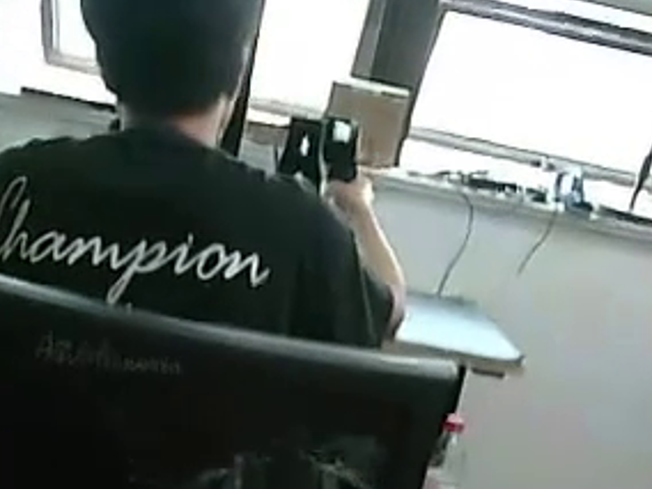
Is it the case that the spot at pixel (476, 439) is closer to the camera than the spot at pixel (56, 402)?
no

How far from the camera would you say the spot at pixel (363, 83) is?
2.22 metres

the depth at the spot at pixel (407, 12)?
2.41 metres

